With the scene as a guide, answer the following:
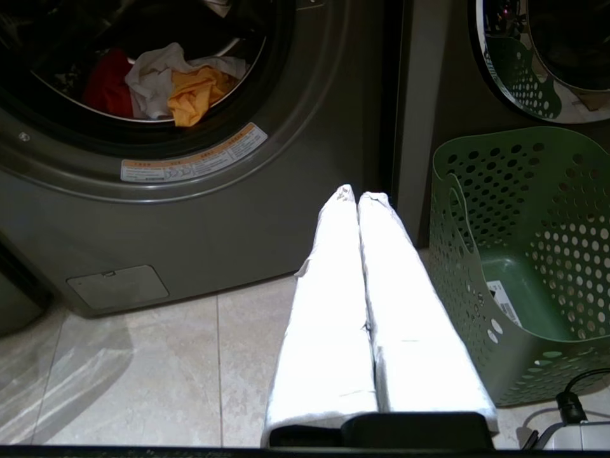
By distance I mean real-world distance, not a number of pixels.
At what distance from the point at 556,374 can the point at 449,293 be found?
0.19 m

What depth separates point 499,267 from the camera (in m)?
0.86

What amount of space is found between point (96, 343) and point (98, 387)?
0.09m

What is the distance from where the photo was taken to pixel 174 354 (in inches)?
31.82

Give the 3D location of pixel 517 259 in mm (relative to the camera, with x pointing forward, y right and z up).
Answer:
(856, 449, -63)

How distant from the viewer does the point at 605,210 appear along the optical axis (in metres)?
0.64

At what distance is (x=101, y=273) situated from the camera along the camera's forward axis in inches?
30.50

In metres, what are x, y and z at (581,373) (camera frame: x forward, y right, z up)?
(0.541, 0.374, -0.195)

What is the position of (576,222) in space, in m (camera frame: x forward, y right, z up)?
(0.702, 0.473, 0.012)

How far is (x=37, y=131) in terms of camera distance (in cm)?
60.0

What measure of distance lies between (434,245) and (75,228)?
60.4 centimetres

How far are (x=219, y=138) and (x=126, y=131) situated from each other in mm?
154

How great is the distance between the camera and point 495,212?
2.646 ft

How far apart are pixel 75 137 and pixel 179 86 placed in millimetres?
201

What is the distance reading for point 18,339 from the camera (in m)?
0.86

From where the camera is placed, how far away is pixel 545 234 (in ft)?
2.56

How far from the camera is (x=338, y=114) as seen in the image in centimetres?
64.8

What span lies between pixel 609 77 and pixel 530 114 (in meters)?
0.13
